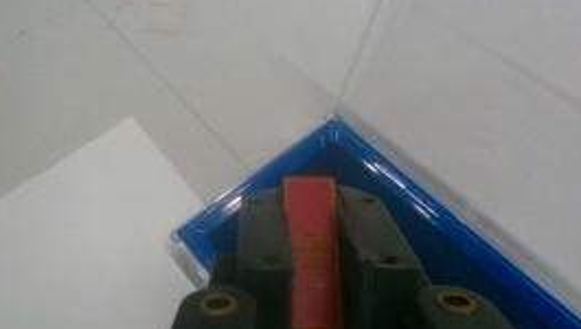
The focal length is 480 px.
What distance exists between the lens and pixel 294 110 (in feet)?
0.76

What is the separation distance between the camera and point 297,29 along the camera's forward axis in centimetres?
26.2

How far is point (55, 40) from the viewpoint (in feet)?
0.88

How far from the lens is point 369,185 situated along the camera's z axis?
189 mm

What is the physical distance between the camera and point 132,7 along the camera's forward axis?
27.9cm

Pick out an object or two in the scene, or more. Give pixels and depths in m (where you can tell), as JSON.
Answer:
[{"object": "clear lid", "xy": [525, 126]}, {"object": "thin red card", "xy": [312, 257], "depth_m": 0.093}, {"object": "blue tray", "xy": [470, 268], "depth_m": 0.168}]

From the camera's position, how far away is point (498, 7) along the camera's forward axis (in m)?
0.26

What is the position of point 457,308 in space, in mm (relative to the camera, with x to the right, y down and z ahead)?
(24, 21, 69)

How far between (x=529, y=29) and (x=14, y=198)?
0.865 feet

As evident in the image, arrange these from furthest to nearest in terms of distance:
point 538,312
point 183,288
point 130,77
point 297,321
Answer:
point 130,77 → point 183,288 → point 538,312 → point 297,321

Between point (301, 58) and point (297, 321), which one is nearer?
point (297, 321)

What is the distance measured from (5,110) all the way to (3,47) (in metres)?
0.05

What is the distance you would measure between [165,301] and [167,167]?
63mm

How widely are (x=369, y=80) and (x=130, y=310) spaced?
0.501 feet

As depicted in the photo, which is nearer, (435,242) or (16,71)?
(435,242)

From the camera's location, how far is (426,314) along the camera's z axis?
6.8 cm

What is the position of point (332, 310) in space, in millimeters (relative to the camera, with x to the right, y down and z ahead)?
(8, 27, 88)

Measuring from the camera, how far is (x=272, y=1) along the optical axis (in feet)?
0.91
